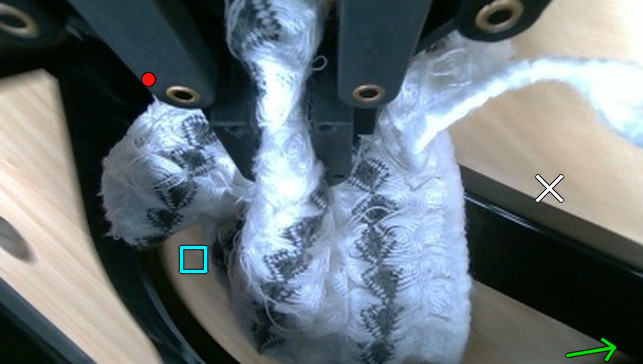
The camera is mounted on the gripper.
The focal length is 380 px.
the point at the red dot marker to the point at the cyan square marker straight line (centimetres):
14.9
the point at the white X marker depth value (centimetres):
10.6
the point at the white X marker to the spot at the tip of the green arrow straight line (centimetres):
5.6
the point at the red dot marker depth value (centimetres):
6.6
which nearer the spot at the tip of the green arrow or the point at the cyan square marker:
spot at the tip of the green arrow
